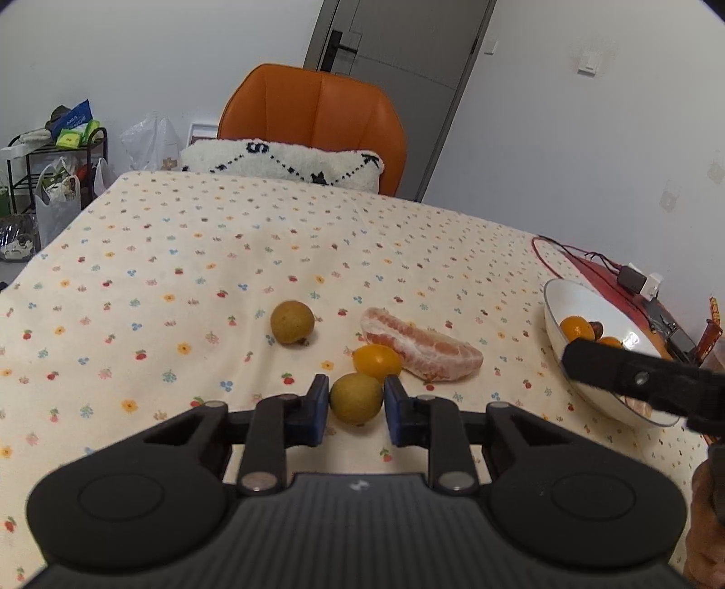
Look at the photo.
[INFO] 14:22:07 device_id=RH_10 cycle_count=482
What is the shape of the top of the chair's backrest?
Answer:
The top of the chair's backrest is rounded.
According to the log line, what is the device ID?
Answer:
The device ID is RH_10.
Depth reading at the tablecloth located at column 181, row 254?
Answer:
around 9.5 inches
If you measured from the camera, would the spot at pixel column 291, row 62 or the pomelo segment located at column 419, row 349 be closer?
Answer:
the pomelo segment located at column 419, row 349
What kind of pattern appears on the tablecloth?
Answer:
The tablecloth has a pattern of small, scattered colourful motifs, including flowers.
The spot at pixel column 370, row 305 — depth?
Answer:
around 10.2 inches
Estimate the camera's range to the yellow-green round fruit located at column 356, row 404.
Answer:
around 5.6 inches
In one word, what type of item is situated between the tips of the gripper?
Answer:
Fruit
